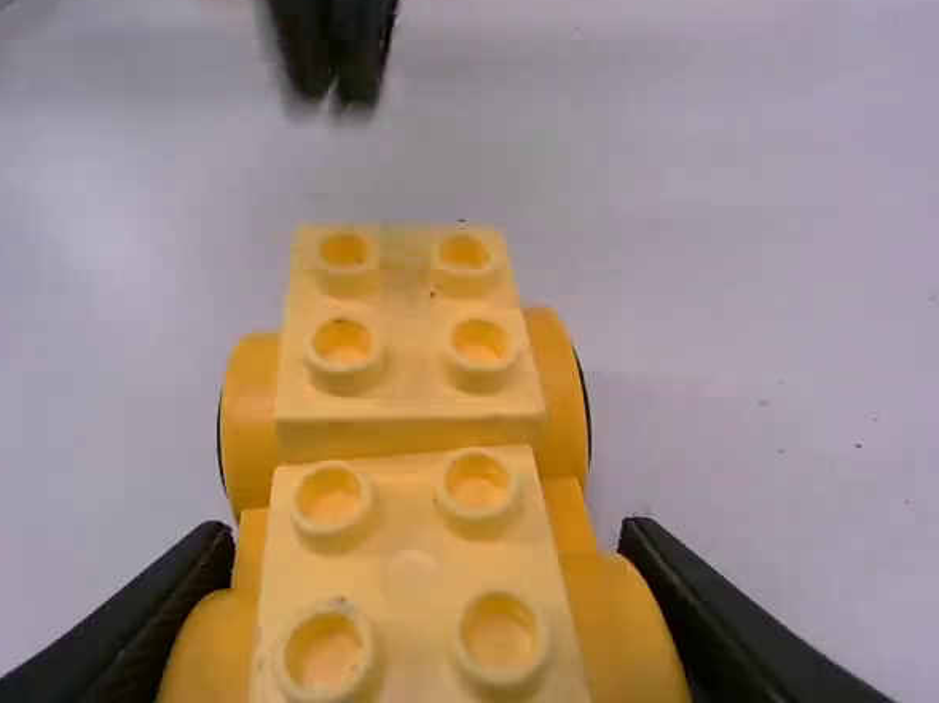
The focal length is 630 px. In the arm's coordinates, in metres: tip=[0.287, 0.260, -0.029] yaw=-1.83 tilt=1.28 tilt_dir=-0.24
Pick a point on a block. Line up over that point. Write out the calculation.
Block: pixel (415, 587)
Going straight down, the gripper lands at: (437, 557)
Offset right in the picture: about -0.001 m
Offset up in the picture: about -0.016 m
Picture right, in the arm's axes = (cos(yaw), sin(yaw)) = (cos(-1.83), sin(-1.83)) = (-0.256, -0.967)
Picture up, in the arm's axes = (-sin(yaw), cos(yaw)) = (0.967, -0.256)
Move = offset right * picture right + offset up * picture up = -0.001 * (-0.256, -0.967) + (-0.016) * (0.967, -0.256) = (-0.015, 0.005) m
Goal = tip + move = (0.287, 0.260) + (-0.015, 0.005) = (0.272, 0.265) m
Distance to move = sqrt((-0.015)^2 + 0.005^2) = 0.016 m
Lined up already (within 0.02 m)? 0.016 < 0.02, so yes
